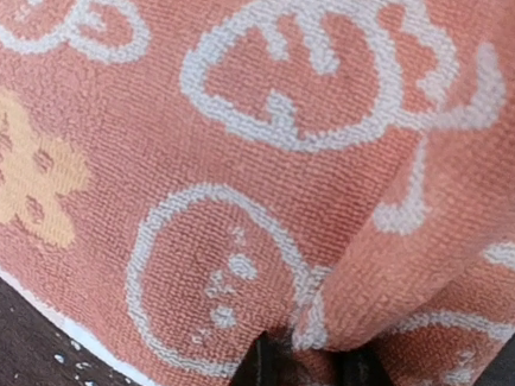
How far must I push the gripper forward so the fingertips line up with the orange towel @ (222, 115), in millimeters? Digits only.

18

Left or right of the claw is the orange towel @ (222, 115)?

left

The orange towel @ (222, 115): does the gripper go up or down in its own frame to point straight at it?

up

